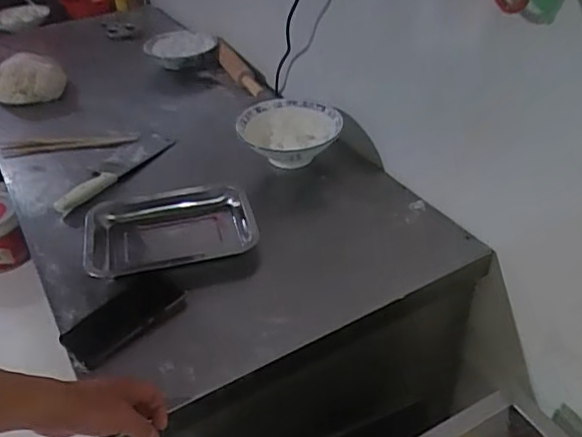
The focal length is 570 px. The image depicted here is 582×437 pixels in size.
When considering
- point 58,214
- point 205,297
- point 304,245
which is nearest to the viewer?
point 205,297

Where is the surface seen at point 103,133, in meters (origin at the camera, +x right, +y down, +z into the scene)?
(-0.359, -0.162, 1.101)

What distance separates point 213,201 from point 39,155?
36.7 cm

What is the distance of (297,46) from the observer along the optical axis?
125.6 cm

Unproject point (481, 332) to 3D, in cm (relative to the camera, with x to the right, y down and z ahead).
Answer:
(30.3, 18.1, 91.5)

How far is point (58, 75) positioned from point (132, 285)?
0.59 meters

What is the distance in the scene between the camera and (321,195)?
3.460ft

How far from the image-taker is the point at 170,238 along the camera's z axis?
930 mm

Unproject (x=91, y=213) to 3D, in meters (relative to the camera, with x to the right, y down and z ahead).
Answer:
(-0.309, -0.007, 0.893)

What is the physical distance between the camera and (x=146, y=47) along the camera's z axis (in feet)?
3.85

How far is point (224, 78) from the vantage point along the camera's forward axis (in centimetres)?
120.5

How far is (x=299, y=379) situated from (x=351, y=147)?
0.43 metres

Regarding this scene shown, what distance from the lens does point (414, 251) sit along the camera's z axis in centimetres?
99.8

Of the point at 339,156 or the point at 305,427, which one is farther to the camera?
the point at 339,156

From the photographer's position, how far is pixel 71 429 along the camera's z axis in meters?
0.55

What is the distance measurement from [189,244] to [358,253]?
29.8cm

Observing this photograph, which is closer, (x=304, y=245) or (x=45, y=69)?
(x=304, y=245)

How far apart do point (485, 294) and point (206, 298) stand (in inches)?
16.80

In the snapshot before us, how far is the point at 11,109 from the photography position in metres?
1.15

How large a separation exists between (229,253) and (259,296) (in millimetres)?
75

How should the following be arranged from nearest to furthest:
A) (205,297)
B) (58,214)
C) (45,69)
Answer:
(205,297)
(58,214)
(45,69)

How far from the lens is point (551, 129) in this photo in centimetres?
148.4

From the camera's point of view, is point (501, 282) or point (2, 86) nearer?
point (501, 282)
